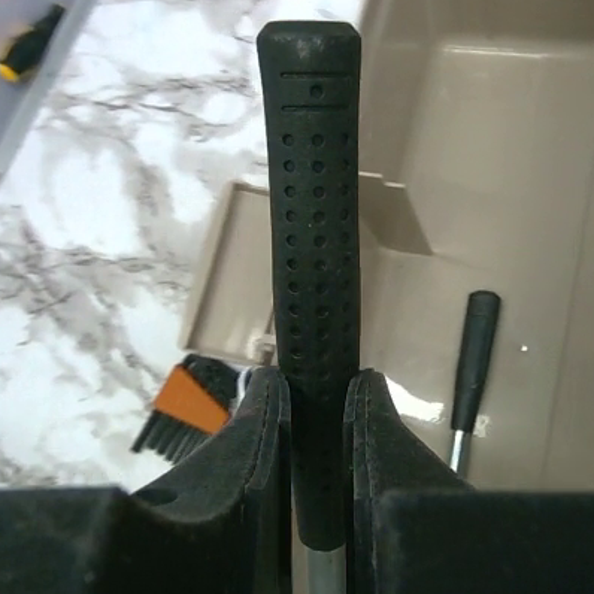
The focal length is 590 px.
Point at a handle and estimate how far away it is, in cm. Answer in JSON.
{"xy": [309, 60], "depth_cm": 11.0}
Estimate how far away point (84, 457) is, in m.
0.39
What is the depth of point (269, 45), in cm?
11.0
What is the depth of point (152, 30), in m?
0.46
